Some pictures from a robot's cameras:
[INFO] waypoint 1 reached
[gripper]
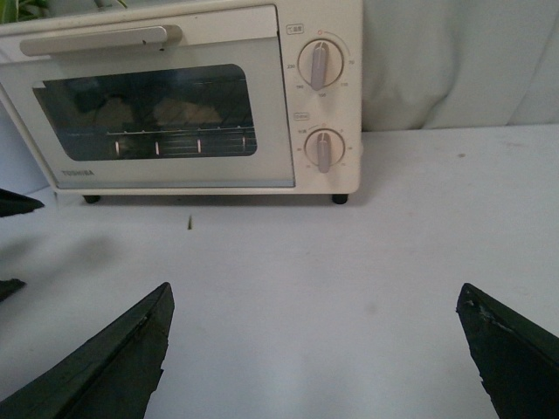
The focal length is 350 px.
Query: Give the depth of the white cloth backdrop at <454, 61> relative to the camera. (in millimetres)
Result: 448 mm
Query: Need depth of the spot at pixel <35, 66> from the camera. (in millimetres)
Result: 324 mm
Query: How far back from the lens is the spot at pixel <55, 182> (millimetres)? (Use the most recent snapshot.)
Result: 402 mm
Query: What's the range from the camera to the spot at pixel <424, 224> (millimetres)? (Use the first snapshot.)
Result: 343 mm
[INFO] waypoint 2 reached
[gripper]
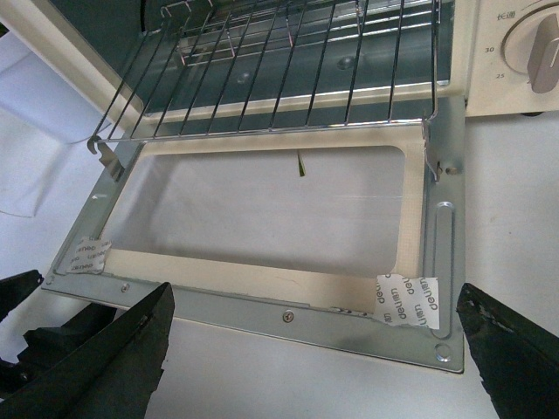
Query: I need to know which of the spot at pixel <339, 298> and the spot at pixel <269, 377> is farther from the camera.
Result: the spot at pixel <269, 377>
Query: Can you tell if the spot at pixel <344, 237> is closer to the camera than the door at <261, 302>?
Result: no
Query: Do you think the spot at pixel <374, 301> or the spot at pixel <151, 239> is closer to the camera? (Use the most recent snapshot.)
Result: the spot at pixel <374, 301>
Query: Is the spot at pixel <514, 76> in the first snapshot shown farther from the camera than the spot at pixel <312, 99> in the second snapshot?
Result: yes
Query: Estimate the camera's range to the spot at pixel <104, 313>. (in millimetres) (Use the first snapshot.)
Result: 289 mm
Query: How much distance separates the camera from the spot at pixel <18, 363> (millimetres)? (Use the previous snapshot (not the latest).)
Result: 258 mm
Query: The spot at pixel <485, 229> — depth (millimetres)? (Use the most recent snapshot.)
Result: 213 mm
